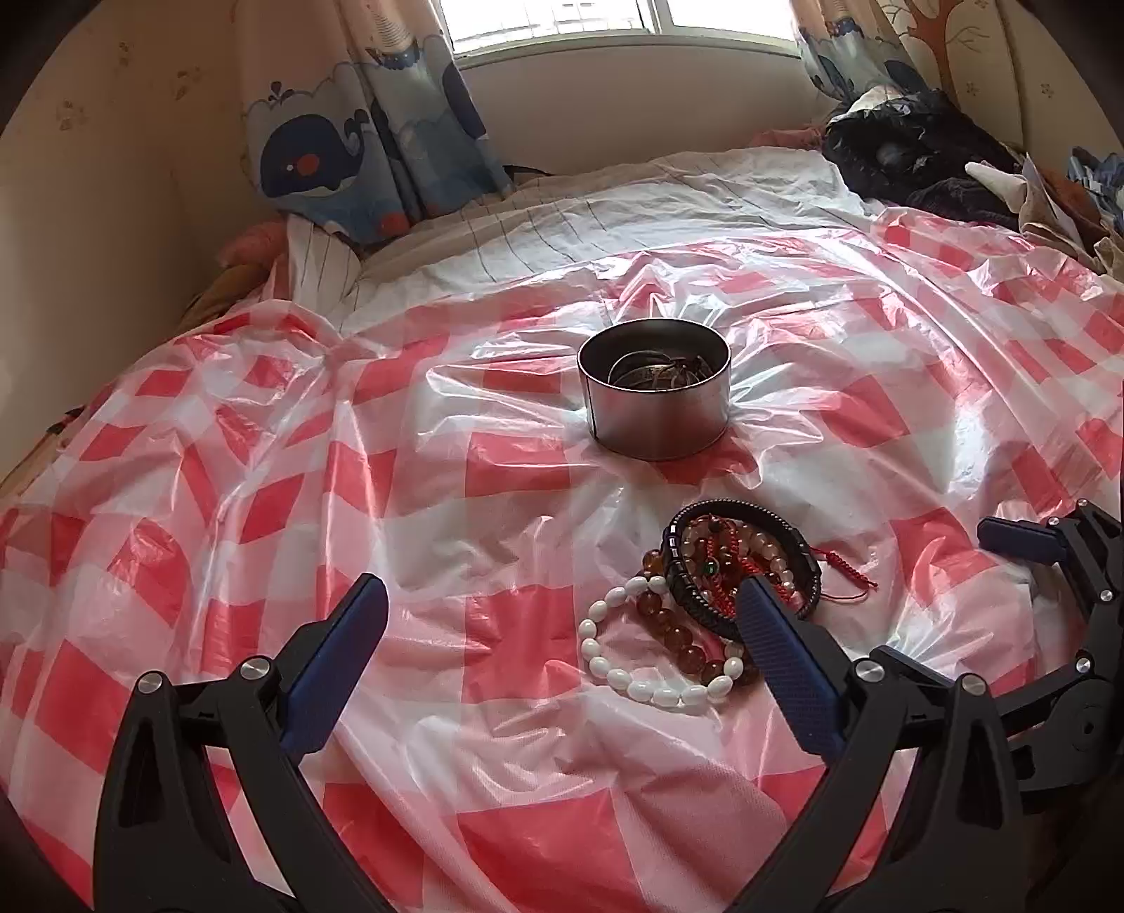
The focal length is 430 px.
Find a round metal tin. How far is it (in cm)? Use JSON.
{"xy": [655, 397], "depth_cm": 23.1}
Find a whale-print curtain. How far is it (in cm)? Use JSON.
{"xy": [364, 121], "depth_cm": 61.4}
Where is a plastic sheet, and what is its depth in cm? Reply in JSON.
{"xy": [491, 491], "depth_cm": 22.9}
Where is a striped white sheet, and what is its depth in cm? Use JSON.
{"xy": [596, 204], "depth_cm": 69.9}
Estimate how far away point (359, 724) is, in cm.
13.3
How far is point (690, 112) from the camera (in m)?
0.860
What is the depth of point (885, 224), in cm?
41.9
